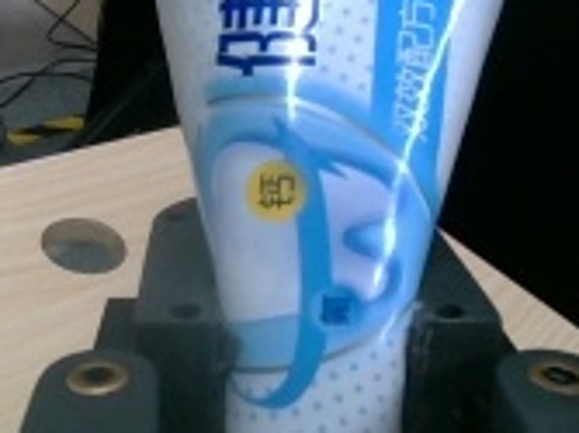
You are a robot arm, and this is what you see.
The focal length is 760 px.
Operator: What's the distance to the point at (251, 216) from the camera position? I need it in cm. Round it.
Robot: About 8 centimetres
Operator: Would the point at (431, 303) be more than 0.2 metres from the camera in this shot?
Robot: No
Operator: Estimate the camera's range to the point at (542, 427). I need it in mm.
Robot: About 68 millimetres
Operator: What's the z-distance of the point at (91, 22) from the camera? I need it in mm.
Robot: About 2273 millimetres
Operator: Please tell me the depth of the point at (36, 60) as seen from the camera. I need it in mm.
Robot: About 2051 millimetres
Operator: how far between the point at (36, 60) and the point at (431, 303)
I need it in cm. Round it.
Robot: About 214 centimetres
